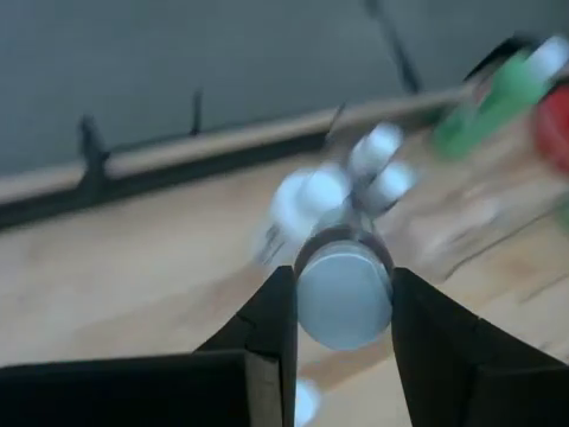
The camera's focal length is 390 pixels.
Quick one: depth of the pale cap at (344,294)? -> about 3.7 inches
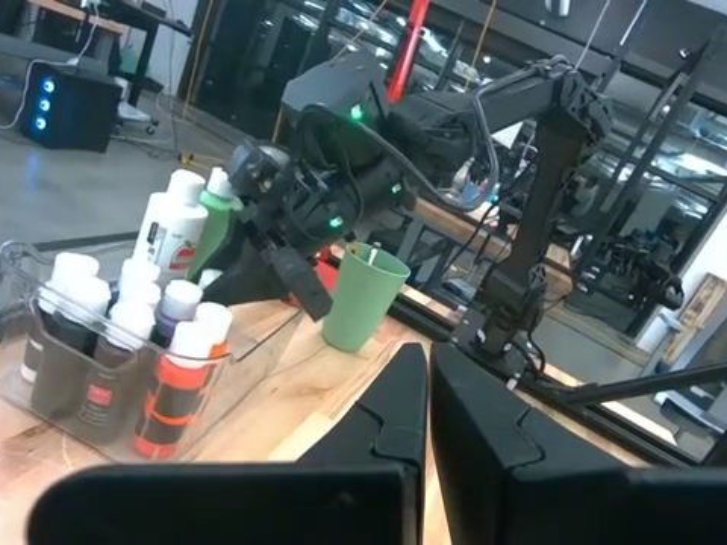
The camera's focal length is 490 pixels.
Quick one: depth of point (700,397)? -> about 86.8 inches
